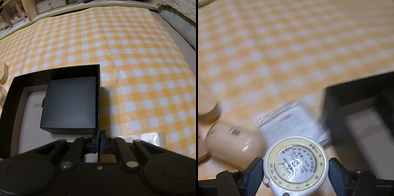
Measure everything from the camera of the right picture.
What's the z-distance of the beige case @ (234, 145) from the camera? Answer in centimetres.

The beige case @ (234, 145) has a depth from the camera of 21cm.

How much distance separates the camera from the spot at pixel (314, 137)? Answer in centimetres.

The camera sees the spot at pixel (314, 137) at a depth of 24cm.

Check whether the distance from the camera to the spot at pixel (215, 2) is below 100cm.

Yes

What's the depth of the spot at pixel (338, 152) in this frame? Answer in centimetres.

Seen from the camera, the spot at pixel (338, 152) lies at a depth of 23cm.

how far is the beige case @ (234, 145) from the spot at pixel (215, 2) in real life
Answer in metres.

Measured point to point, the spot at pixel (215, 2) and the beige case @ (234, 145) are 0.43m apart.

